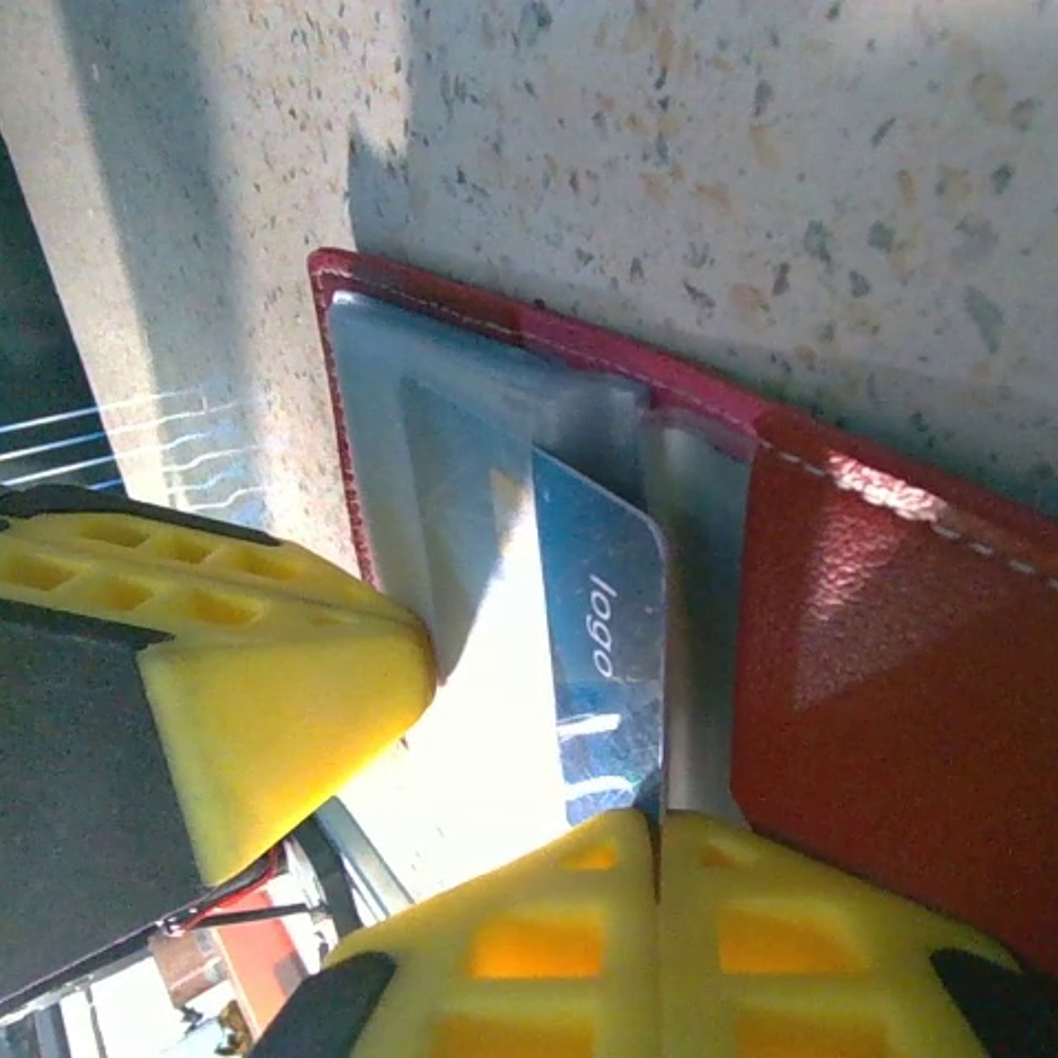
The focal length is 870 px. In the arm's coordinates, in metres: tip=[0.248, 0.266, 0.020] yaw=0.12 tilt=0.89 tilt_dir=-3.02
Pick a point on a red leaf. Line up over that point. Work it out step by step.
Red leaf: at (999, 704)
Where the gripper would land: (747, 802)
Error right in the image ~ 0.030 m
Error up in the image ~ 0.036 m
Image right, in the arm's axes = (cos(yaw), sin(yaw)) = (cos(0.12), sin(0.12)) = (0.993, 0.120)
Image up, in the arm's axes = (-sin(yaw), cos(yaw)) = (-0.120, 0.993)
Move = error right * image right + error up * image up = 0.030 * (0.993, 0.120) + 0.036 * (-0.120, 0.993) = (0.025, 0.039) m
Target = tip + move = (0.248, 0.266) + (0.025, 0.039) = (0.273, 0.305) m
Length of the move = sqrt(0.025**2 + 0.039**2) = 0.046 m
Lined up before the move (within 0.02 m)? 0.046 >= 0.02, so no
